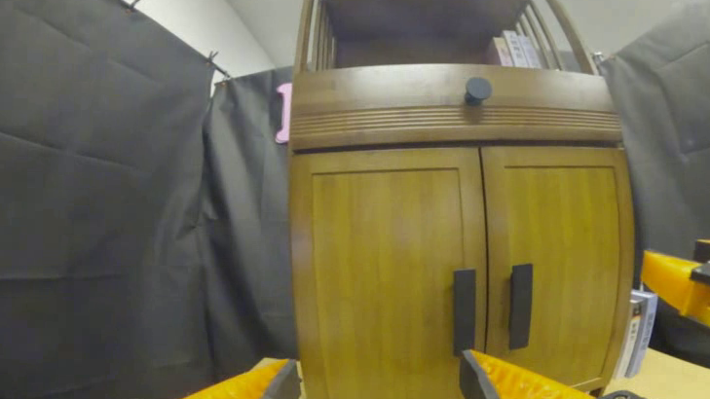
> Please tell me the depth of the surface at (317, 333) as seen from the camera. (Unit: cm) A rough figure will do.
about 39 cm
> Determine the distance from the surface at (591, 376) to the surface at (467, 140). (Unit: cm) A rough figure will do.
about 49 cm
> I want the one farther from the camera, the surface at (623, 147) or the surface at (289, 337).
the surface at (289, 337)
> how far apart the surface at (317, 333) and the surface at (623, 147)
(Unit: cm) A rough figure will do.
about 56 cm
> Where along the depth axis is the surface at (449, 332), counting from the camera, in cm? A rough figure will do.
about 37 cm
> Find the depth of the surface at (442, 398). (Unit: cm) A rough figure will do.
about 36 cm
